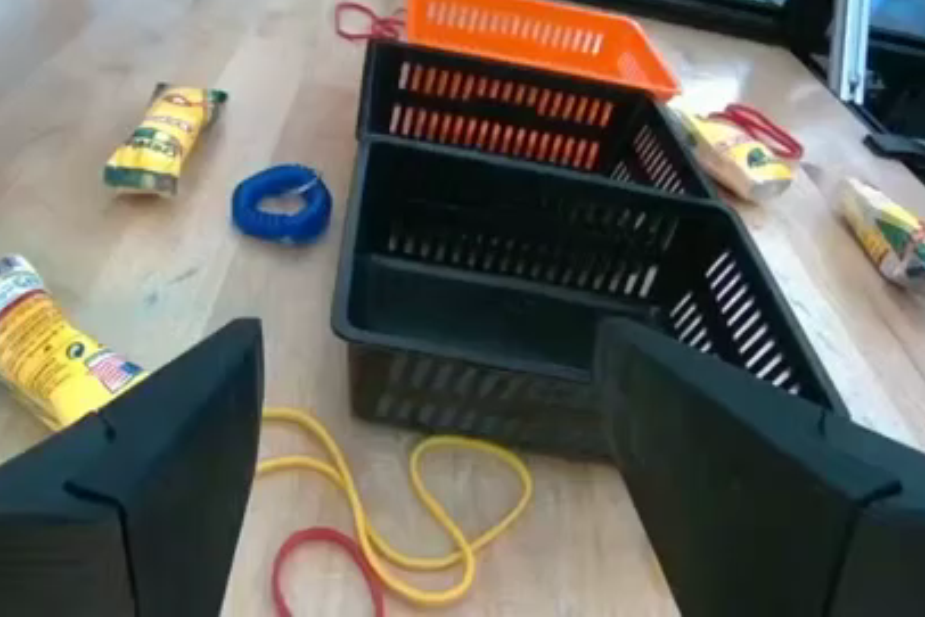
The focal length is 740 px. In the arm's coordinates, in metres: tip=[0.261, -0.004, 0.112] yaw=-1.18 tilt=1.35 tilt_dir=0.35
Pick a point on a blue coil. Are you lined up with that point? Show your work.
Blue coil: at (290, 181)
Where the gripper would land if lowered straight down: below the image
Error right in the image ≈ -0.025 m
Error up in the image ≈ 0.221 m
Image right, in the arm's axes = (cos(yaw), sin(yaw)) = (cos(-1.18), sin(-1.18)) = (0.381, -0.925)
Image up, in the arm's axes = (-sin(yaw), cos(yaw)) = (0.925, 0.381)
Move = error right * image right + error up * image up = -0.025 * (0.381, -0.925) + 0.221 * (0.925, 0.381) = (0.195, 0.107) m
New position = tip + move = (0.261, -0.004) + (0.195, 0.107) = (0.456, 0.103) m
Distance to move = sqrt(0.195^2 + 0.107^2) = 0.222 m
Lined up (within 0.02 m)? 0.222 >= 0.02, so no
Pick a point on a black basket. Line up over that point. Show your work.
Black basket: at (502, 251)
Where the gripper would land if lowered straight down: below the image
Error right in the image ≈ 0.068 m
Error up in the image ≈ 0.171 m
Image right, in the arm's axes = (cos(yaw), sin(yaw)) = (cos(-1.18), sin(-1.18)) = (0.381, -0.925)
Image up, in the arm's axes = (-sin(yaw), cos(yaw)) = (0.925, 0.381)
Move = error right * image right + error up * image up = 0.068 * (0.381, -0.925) + 0.171 * (0.925, 0.381) = (0.184, 0.002) m
New position = tip + move = (0.261, -0.004) + (0.184, 0.002) = (0.445, -0.002) m
Distance to move = sqrt(0.184^2 + 0.002^2) = 0.184 m
Lined up to begin with (within 0.02 m)? 0.184 >= 0.02, so no
